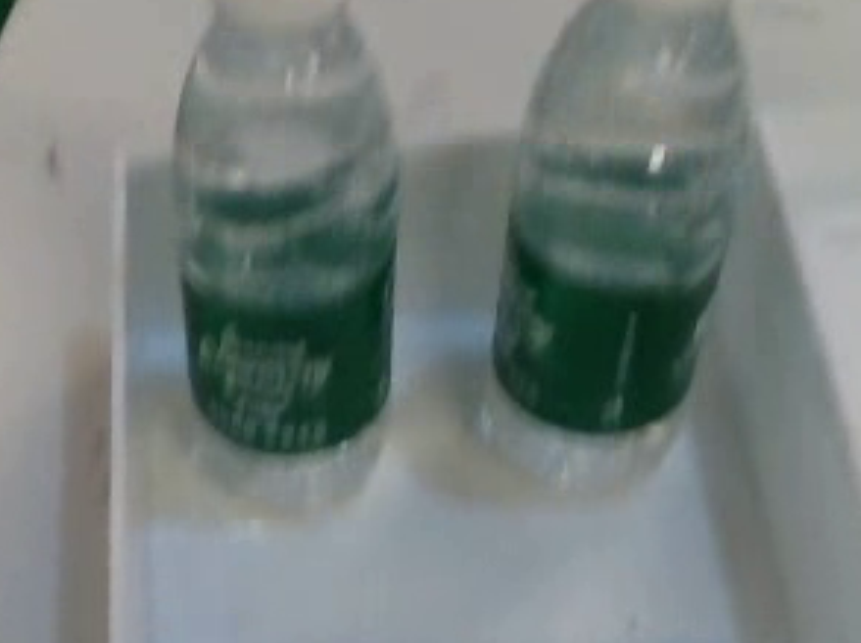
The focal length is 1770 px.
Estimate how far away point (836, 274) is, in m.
0.500
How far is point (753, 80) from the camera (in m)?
0.666
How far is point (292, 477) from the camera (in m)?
0.526
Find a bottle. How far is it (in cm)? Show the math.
Position in the image: (283, 121)
Edge pixels: (177, 196), (395, 196)
Span in pixels = 395 - 177 = 218 px
Actual span ~ 5.6 cm
Depth = focal length * actual span / span in pixels = 1770 * 5.6 / 218 = 45.5 cm
